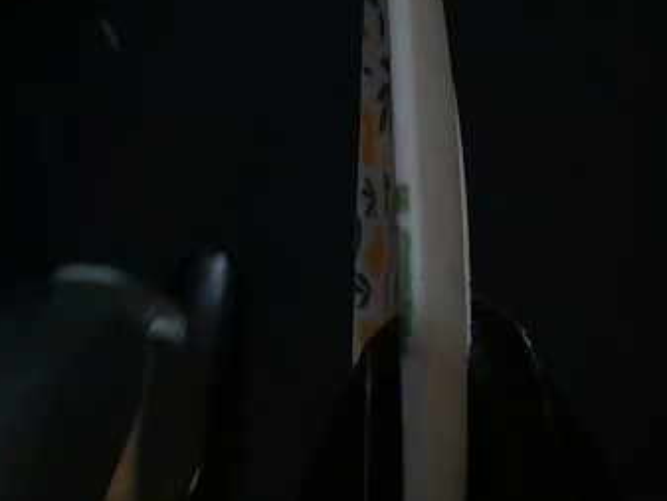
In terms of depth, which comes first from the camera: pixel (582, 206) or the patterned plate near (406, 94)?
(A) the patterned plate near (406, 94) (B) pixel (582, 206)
A
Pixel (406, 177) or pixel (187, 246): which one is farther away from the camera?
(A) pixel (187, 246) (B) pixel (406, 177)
A
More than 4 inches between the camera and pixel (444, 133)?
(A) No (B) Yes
A
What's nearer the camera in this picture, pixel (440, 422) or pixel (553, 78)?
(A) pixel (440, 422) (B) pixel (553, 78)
A
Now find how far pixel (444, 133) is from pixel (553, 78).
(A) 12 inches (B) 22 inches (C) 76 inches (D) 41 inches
B
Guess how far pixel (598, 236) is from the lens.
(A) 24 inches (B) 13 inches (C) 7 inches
A
